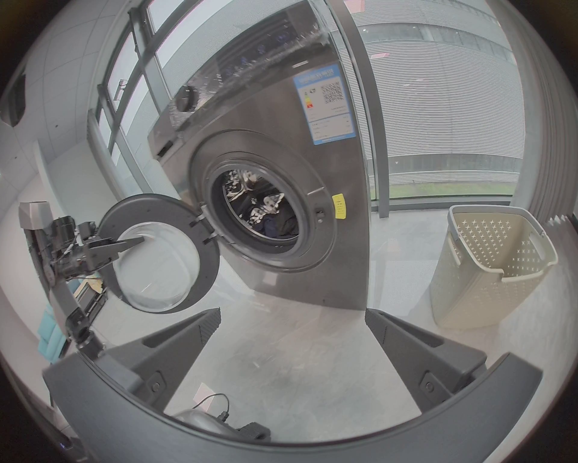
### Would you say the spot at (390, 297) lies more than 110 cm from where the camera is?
No

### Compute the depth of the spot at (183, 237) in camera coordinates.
44.9 cm, roughly.

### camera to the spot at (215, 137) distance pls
Around 28.4 cm.

